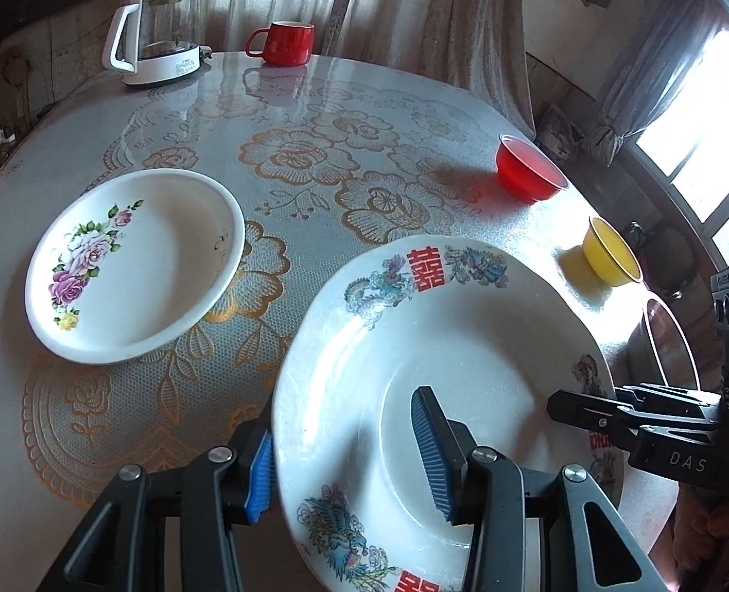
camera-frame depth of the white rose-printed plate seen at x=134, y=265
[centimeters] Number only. 16.3
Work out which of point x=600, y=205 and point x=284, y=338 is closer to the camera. point x=284, y=338
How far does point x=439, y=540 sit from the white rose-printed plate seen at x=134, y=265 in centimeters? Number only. 23.0
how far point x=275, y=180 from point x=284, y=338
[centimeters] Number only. 15.0
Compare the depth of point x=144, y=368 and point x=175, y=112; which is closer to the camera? point x=144, y=368
